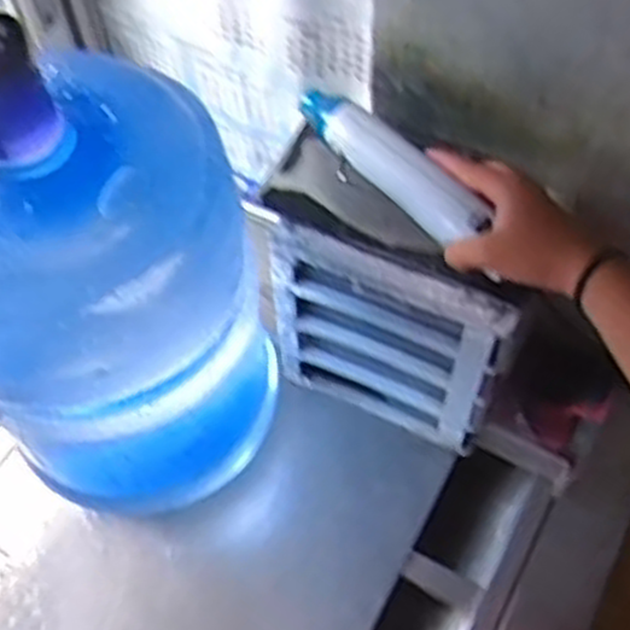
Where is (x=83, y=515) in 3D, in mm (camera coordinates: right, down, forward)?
(-226, 198, 911)

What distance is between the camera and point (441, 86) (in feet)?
2.449

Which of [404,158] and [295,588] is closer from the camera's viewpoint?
[404,158]

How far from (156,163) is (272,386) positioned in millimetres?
389

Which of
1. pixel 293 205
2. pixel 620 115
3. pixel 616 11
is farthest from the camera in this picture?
pixel 293 205

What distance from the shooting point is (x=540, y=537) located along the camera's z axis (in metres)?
0.896

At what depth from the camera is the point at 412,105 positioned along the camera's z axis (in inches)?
31.11

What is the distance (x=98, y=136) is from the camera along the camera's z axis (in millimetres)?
628

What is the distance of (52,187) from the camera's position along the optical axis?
0.604 meters

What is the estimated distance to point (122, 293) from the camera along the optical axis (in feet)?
1.929

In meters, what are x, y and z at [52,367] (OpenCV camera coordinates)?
(-0.175, 0.035, 0.625)

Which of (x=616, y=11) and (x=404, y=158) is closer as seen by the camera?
(x=616, y=11)

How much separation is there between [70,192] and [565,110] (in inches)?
14.91

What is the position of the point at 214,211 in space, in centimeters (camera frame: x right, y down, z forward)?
(-7.0, -7.2, 64.8)

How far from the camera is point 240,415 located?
0.866 meters

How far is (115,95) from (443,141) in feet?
0.980

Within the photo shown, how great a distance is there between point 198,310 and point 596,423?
45.3cm

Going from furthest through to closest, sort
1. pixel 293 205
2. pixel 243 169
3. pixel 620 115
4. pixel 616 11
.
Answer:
pixel 243 169
pixel 293 205
pixel 620 115
pixel 616 11

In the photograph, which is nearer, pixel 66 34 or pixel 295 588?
pixel 295 588

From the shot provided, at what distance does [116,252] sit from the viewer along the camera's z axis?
58.9cm

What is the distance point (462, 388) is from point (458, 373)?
0.084ft

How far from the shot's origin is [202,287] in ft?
2.139

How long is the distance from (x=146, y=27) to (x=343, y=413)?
451 millimetres
